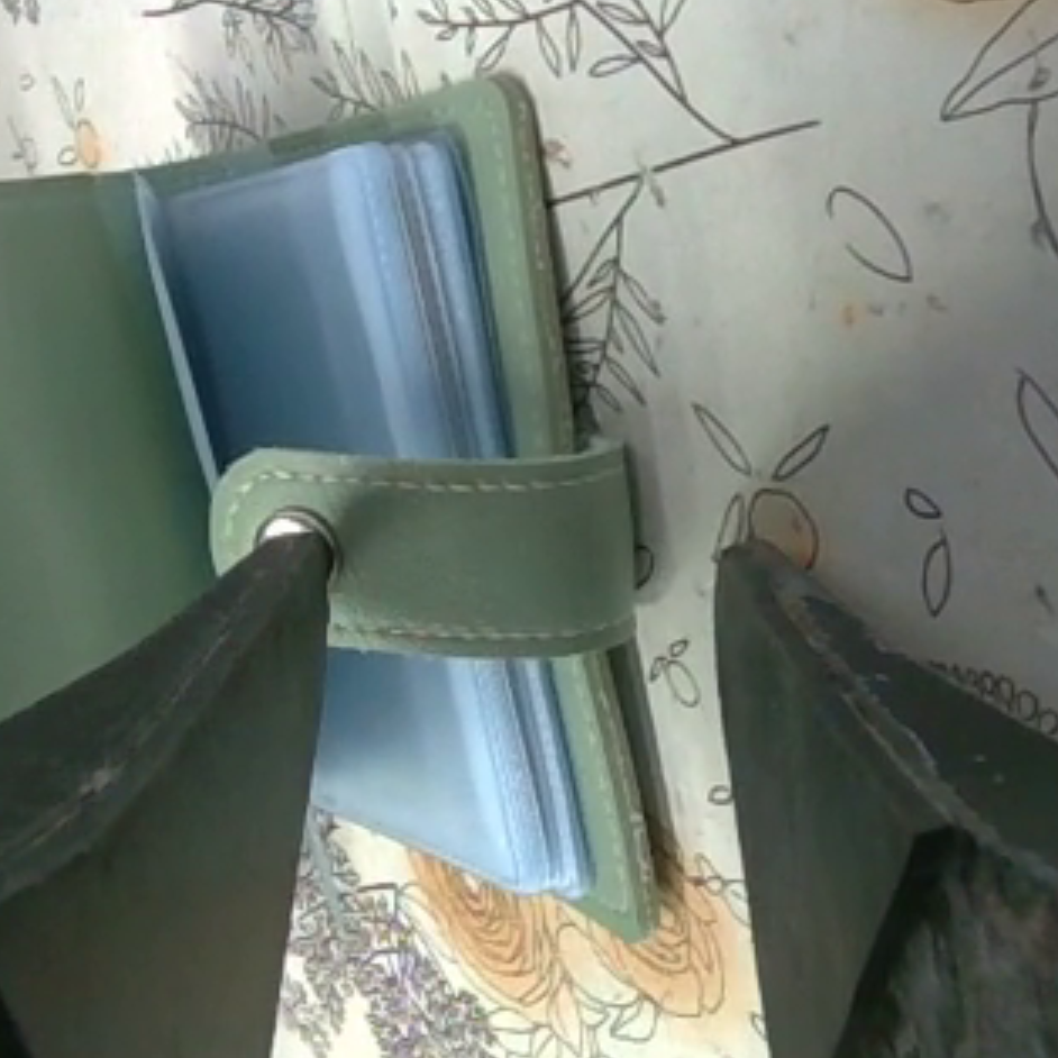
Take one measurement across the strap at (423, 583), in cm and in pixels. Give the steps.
True size: about 2.1 cm
Opposite edges: (421, 463), (425, 652)
Size in the image = sqrt((425 - 421)^2 + (652 - 463)^2) = 189 px
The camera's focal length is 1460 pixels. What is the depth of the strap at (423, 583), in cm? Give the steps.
Depth = focal length * true size / size in the image = 1460 * 2.1 / 189 = 16.2 cm
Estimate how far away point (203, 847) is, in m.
0.094
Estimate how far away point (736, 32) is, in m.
0.134
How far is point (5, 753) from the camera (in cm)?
8.9
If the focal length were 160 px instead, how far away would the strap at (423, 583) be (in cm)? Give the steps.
Depth = focal length * true size / size in the image = 160 * 2.1 / 189 = 1.8 cm
